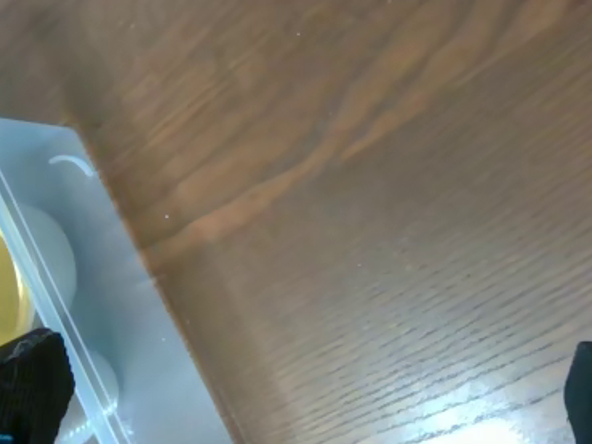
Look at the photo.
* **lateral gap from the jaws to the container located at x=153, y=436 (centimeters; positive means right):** -11.1
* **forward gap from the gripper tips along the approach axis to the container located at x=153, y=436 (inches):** 7.2
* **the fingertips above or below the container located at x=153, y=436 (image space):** above
